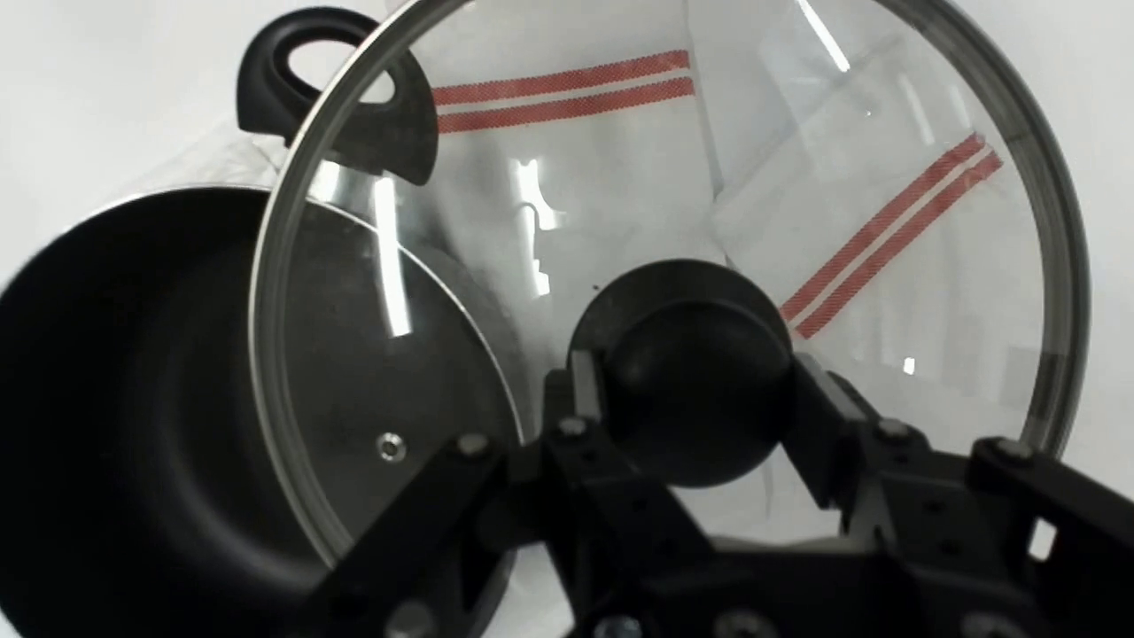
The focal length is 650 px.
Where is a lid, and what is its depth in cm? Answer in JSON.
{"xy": [793, 140], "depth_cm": 35.0}
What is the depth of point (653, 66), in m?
0.347
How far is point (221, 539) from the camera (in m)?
0.388
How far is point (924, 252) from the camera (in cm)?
35.9
